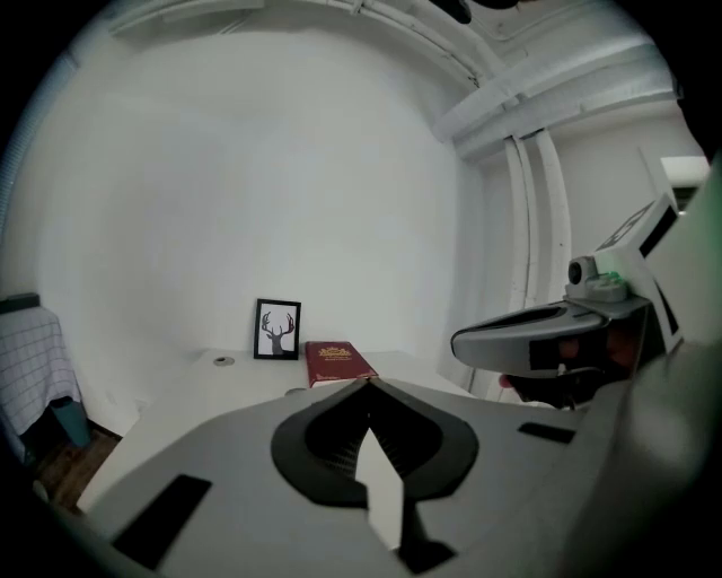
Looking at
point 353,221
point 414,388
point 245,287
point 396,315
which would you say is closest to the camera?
point 414,388

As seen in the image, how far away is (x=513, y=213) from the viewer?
0.718 metres

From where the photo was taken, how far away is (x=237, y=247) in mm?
493

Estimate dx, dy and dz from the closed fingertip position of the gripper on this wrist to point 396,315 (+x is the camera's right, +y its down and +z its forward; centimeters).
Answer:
(14.3, 5.7, 62.4)

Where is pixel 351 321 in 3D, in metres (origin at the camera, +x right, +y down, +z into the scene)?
(-0.043, 0.121, 0.661)

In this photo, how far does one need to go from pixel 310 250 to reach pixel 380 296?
0.331 metres

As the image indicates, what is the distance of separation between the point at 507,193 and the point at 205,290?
1.646 metres

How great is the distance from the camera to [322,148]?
558 mm

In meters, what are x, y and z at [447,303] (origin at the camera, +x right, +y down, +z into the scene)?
(0.452, 0.066, 0.845)

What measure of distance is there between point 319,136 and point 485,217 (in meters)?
1.093

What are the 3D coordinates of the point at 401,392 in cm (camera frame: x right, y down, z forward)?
(2.2, 5.8, 8.7)

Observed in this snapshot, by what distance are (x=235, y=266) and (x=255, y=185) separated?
29.9 cm

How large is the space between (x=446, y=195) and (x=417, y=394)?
1016 mm

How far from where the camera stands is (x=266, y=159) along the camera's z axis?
1.608 ft

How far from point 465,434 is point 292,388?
0.452 m

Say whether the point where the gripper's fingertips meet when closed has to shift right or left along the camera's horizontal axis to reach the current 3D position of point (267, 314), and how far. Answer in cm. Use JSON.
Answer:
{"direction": "left", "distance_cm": 32.9}

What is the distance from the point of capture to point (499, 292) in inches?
34.21

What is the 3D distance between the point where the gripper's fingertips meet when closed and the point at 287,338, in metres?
0.520

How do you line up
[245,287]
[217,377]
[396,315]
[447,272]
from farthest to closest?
1. [447,272]
2. [396,315]
3. [245,287]
4. [217,377]

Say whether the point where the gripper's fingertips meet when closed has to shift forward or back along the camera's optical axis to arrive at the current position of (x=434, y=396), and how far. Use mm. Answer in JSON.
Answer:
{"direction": "back", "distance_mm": 36}

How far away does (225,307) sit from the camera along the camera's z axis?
0.490m

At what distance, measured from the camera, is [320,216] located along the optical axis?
587mm

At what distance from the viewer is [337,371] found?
41.5 cm

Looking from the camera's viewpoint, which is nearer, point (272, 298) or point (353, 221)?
point (272, 298)

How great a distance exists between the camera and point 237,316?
50.8 cm

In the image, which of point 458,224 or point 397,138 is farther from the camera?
point 458,224

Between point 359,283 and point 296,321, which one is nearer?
point 296,321
